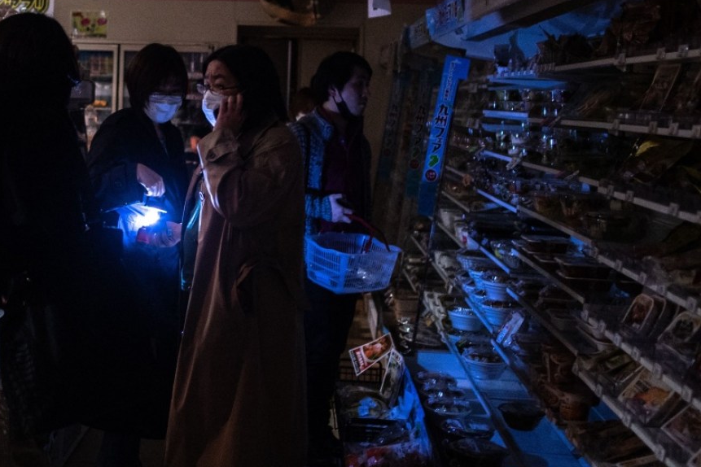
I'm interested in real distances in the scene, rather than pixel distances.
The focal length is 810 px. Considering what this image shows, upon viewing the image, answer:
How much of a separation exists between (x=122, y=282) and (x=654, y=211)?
5.73 ft

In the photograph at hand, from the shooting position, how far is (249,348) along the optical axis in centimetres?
276

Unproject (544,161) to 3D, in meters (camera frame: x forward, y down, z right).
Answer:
(3.09, -0.28, 0.74)

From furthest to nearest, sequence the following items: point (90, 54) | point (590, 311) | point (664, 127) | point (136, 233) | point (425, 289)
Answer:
point (90, 54) → point (425, 289) → point (136, 233) → point (590, 311) → point (664, 127)

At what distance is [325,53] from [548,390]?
696cm

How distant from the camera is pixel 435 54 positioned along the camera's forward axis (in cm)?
546

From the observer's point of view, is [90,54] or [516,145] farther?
[90,54]

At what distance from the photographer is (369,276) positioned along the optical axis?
3.62 m

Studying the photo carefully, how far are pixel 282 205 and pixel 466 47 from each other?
228cm

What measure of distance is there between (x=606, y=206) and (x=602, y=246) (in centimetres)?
50

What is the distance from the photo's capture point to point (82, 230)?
2397mm

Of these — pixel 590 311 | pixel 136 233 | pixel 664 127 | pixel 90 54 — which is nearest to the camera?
pixel 664 127

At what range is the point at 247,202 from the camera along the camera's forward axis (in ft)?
8.56

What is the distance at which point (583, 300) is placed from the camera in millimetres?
2556

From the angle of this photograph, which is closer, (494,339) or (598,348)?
(598,348)

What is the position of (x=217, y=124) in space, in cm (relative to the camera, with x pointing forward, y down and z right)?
(277, -37, -45)

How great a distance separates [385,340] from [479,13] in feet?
5.54

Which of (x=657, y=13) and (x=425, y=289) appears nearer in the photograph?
(x=657, y=13)

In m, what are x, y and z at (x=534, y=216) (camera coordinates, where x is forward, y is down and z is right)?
(3.09, -0.07, 0.71)

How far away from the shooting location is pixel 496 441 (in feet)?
11.7

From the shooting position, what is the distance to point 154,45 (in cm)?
348

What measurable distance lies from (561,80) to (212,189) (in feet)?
5.54

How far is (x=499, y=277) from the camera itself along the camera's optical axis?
3.80 meters
